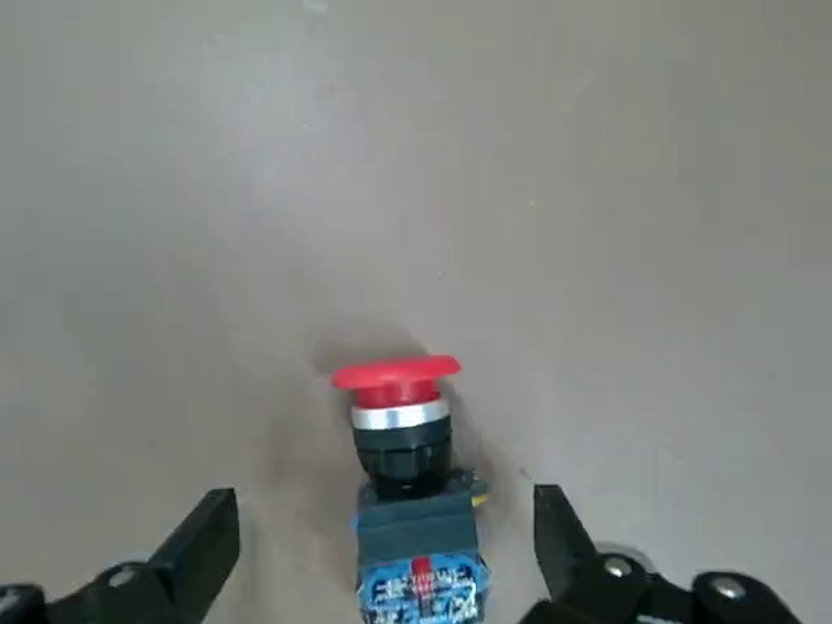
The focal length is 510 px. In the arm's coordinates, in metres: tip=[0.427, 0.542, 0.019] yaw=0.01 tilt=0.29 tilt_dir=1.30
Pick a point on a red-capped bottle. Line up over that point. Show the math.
Red-capped bottle: pixel (401, 443)
Where the gripper would land: (390, 490)
Offset right in the picture: about 0.002 m
Offset up in the picture: about 0.016 m
Picture right, in the arm's axes = (cos(yaw), sin(yaw)) = (cos(0.01), sin(0.01)) = (1.000, 0.010)
Picture up, in the arm's axes = (-sin(yaw), cos(yaw)) = (-0.010, 1.000)
Move = offset right * picture right + offset up * picture up = 0.002 * (1.000, 0.010) + 0.016 * (-0.010, 1.000) = (0.002, 0.016) m
Target = tip + move = (0.427, 0.542) + (0.002, 0.016) = (0.429, 0.558) m
Length of the move = sqrt(0.002^2 + 0.016^2) = 0.016 m
Lined up before the move (within 0.02 m)? 0.016 < 0.02, so yes
